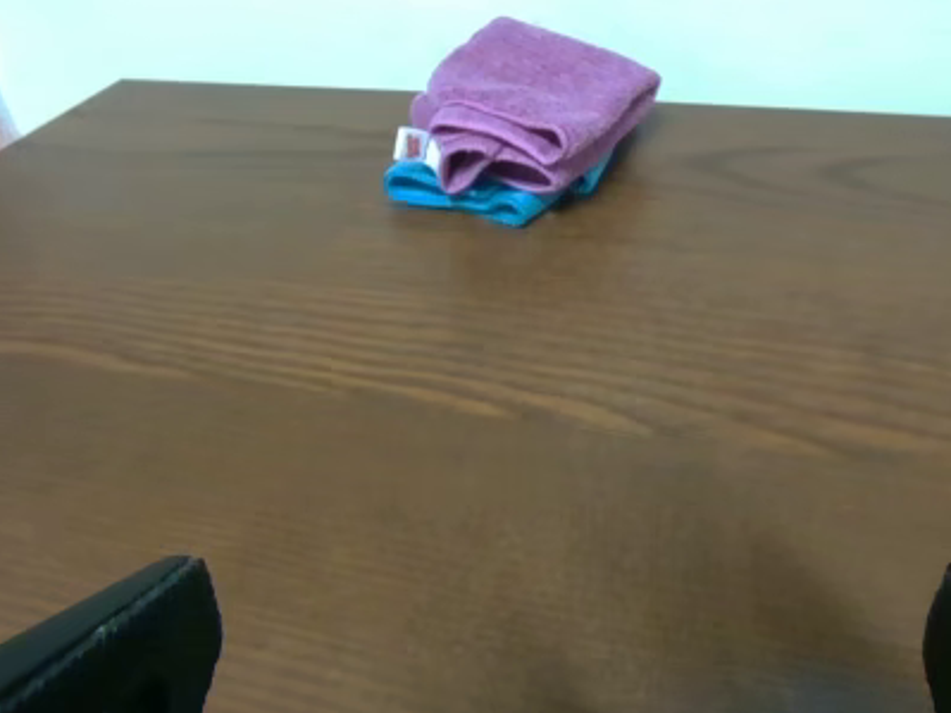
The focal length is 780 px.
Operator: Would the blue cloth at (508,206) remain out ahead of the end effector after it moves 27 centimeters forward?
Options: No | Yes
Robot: Yes
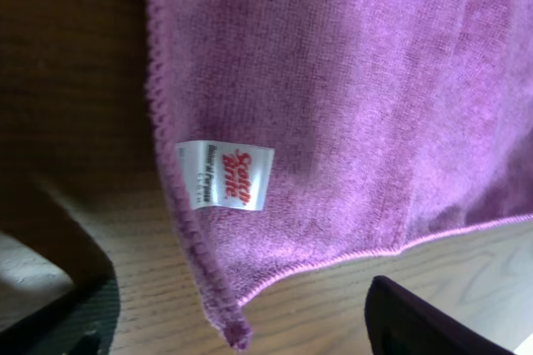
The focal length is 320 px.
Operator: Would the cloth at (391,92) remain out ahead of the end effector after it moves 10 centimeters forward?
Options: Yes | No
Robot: No
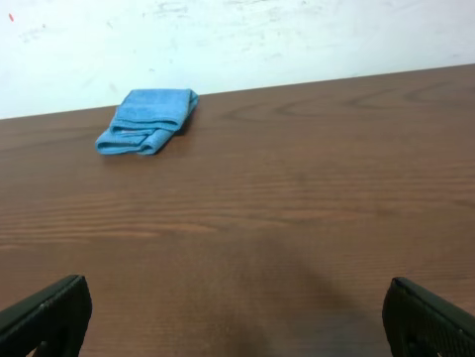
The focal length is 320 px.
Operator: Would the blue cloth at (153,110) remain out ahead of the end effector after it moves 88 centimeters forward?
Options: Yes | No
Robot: No
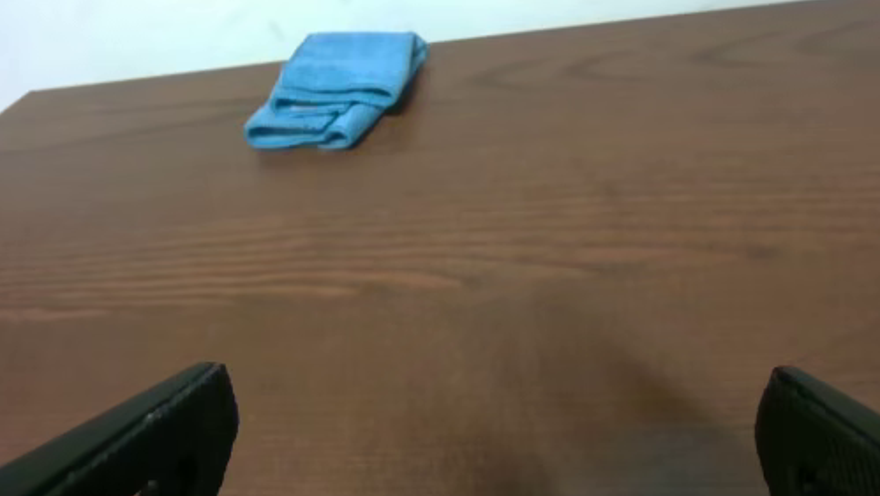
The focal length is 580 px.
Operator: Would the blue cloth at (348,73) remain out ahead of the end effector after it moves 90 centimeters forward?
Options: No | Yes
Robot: No
